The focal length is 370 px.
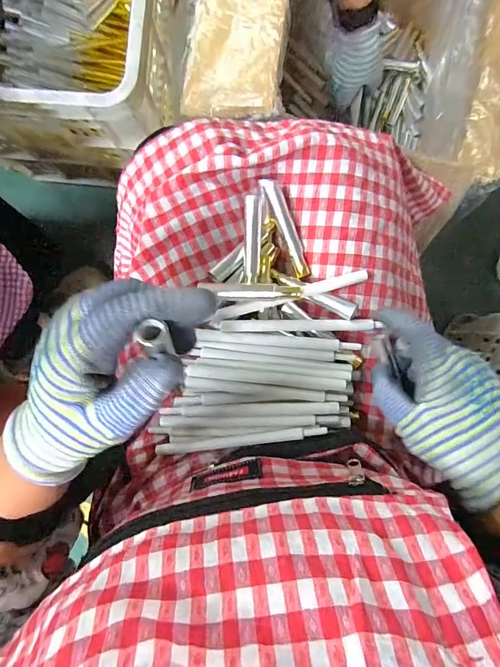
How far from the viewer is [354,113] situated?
653mm

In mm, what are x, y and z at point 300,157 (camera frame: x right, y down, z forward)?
(45, -157, 327)

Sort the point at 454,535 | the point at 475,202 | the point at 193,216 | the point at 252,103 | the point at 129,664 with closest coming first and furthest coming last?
1. the point at 129,664
2. the point at 454,535
3. the point at 193,216
4. the point at 252,103
5. the point at 475,202

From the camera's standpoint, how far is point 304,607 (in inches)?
6.44

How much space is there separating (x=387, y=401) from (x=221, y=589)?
0.632ft

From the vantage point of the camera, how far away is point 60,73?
1.938 feet

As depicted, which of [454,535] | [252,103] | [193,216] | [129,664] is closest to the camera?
[129,664]

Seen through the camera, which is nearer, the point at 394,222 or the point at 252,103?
the point at 394,222

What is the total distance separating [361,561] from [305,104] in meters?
0.752

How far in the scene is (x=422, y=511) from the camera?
8.39 inches

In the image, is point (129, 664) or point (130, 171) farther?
point (130, 171)

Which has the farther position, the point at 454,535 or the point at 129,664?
the point at 454,535

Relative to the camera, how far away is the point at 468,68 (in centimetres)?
50.5

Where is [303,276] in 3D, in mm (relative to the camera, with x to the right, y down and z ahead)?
(49, -53, 338)

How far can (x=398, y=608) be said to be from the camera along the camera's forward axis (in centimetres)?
16.4

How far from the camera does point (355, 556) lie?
0.183 m

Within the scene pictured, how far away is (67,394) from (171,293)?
0.242 ft

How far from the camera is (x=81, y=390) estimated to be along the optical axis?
7.34 inches

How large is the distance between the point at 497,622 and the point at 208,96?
0.518 m

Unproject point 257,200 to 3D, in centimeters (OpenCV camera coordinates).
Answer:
(0.7, -11.3, 31.2)

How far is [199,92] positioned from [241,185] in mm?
193

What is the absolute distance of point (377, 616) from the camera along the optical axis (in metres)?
0.159

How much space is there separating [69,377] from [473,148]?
54.7 cm
